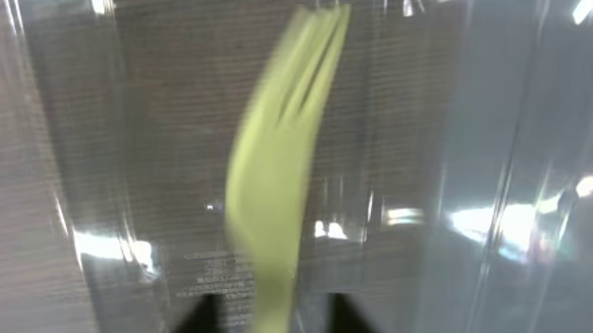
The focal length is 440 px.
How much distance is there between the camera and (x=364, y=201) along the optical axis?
16.6cm

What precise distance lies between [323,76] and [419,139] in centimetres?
4.3

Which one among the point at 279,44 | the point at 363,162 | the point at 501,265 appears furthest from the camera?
the point at 501,265

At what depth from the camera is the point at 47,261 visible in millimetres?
159

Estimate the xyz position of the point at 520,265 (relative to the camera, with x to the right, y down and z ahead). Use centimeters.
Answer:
(9.7, 4.3, 19.3)

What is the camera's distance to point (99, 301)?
0.556ft

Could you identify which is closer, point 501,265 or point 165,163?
point 165,163

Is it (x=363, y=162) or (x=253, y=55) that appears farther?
(x=363, y=162)

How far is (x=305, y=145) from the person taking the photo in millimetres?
152

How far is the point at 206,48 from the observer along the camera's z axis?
133 mm

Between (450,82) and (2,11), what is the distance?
0.464 feet

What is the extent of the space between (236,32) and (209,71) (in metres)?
0.015

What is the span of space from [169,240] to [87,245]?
1.18 inches

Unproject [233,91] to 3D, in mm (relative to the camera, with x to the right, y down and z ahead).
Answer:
(-21, -24, 141)

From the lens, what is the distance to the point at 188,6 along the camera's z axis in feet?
0.418

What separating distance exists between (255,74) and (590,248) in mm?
166

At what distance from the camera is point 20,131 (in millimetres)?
137

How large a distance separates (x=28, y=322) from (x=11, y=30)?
0.116 metres

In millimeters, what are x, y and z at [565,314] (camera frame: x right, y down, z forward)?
(128, 71, 212)

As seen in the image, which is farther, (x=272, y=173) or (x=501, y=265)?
(x=501, y=265)

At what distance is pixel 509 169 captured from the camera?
0.169 meters

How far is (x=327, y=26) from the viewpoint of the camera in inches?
5.33

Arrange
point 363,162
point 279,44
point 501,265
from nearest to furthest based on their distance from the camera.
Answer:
point 279,44 → point 363,162 → point 501,265
